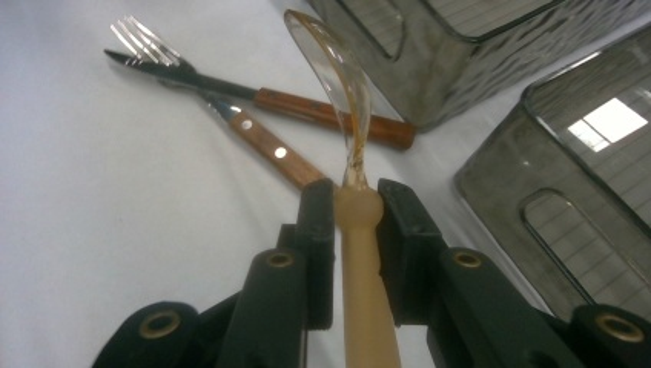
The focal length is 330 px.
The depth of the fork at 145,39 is 233 mm.
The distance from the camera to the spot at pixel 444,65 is 155 mm.
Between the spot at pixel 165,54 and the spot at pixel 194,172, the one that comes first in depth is the spot at pixel 194,172.
